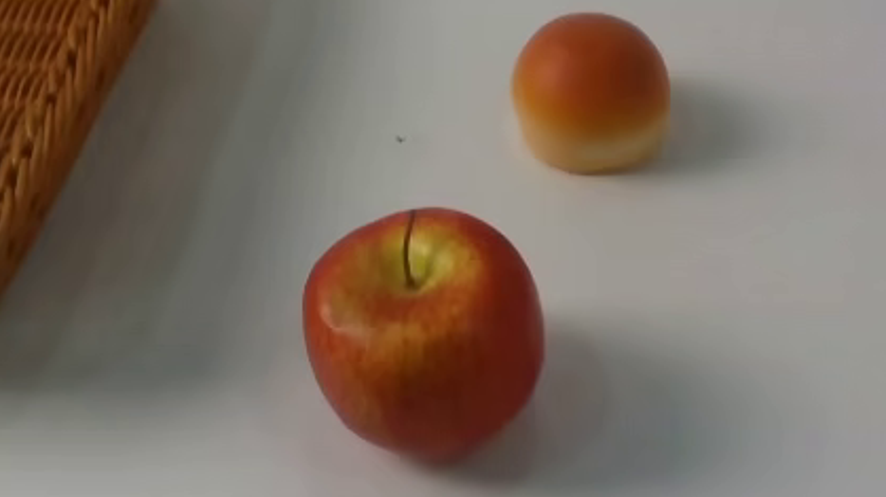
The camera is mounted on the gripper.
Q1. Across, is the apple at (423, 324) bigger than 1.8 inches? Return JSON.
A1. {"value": true}

